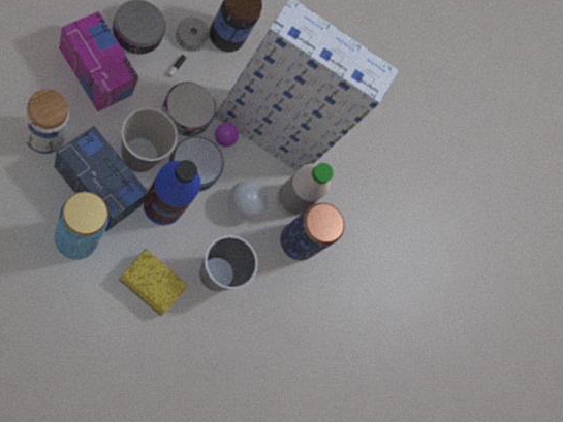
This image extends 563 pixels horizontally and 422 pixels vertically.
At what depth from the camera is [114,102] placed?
1320mm

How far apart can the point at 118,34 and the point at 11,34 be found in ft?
0.55

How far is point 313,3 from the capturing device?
58.96 inches

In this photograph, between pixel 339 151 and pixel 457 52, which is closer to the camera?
pixel 339 151

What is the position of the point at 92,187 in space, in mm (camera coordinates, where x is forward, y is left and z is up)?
(1202, 276, 35)

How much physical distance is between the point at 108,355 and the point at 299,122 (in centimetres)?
45.1

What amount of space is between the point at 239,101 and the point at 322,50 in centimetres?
22.5

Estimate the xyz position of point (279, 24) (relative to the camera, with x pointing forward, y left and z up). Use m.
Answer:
(1.098, 0.003, 0.246)

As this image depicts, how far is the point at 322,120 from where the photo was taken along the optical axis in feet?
4.00

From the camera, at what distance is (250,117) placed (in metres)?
1.32

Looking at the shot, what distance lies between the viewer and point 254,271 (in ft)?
4.04

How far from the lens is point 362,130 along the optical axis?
1.46m

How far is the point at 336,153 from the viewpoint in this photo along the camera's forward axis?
4.694 feet

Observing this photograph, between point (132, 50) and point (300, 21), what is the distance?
0.36 metres

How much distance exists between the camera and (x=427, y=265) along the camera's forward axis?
1427 millimetres

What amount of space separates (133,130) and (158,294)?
26.2 cm

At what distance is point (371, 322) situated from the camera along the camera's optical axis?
4.485 ft

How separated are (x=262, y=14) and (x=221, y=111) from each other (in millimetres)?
222

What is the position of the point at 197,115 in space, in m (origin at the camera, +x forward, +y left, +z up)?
(1.331, 0.134, 0.154)
